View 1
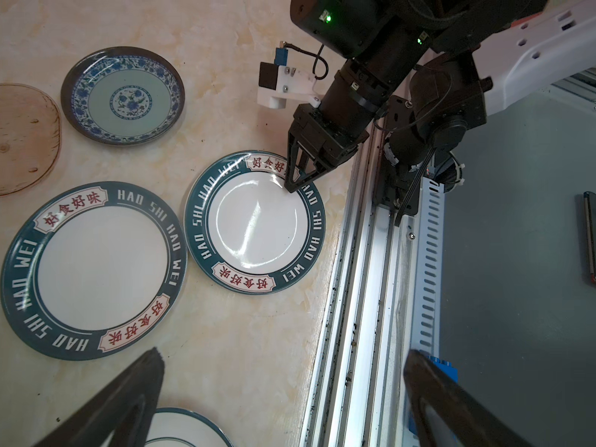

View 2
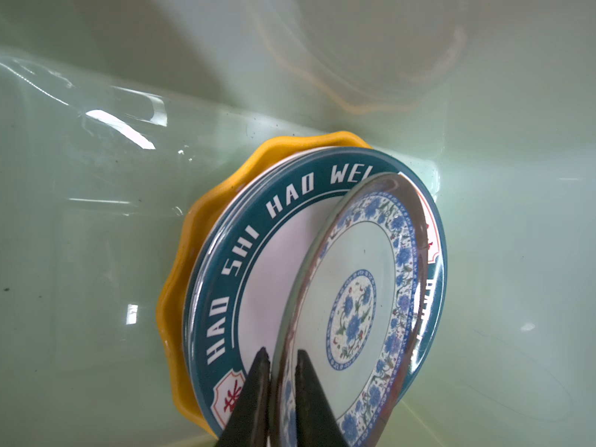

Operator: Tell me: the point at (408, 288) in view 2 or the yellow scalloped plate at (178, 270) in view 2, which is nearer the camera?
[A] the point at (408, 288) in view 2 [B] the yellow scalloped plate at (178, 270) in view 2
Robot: B
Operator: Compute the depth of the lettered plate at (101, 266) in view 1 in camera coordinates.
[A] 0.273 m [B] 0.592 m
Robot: A
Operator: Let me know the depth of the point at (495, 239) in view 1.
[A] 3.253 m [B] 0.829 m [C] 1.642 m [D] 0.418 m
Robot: D
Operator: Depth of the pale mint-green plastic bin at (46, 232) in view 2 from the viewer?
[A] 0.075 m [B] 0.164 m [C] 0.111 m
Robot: C
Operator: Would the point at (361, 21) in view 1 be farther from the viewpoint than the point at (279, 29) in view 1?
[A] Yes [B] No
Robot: B
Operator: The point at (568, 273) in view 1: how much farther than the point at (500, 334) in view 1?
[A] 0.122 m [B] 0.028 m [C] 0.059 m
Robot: C
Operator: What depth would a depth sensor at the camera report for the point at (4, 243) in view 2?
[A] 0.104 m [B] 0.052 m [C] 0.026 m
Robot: A
